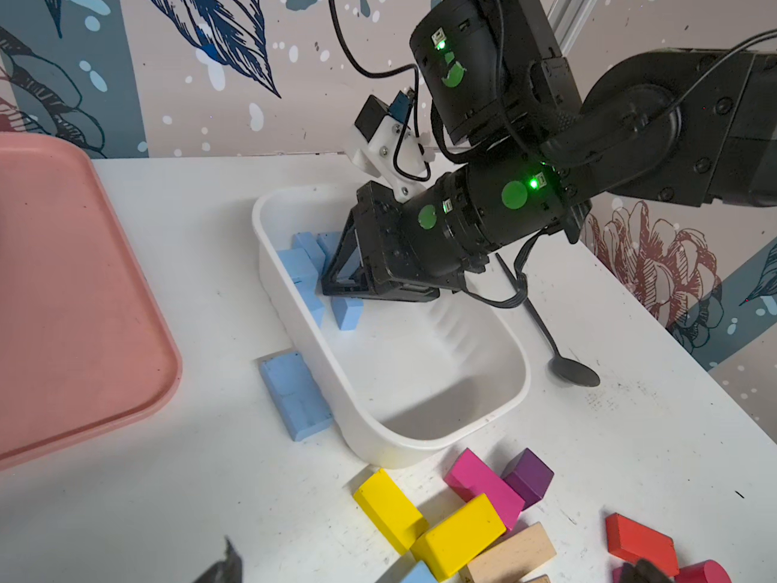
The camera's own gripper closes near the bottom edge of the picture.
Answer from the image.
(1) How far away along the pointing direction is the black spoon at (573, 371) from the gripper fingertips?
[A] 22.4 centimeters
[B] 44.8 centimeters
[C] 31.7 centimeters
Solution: C
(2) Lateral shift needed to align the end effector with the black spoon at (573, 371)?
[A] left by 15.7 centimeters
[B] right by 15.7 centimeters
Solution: B
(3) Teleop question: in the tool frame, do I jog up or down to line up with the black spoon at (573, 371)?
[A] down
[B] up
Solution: A
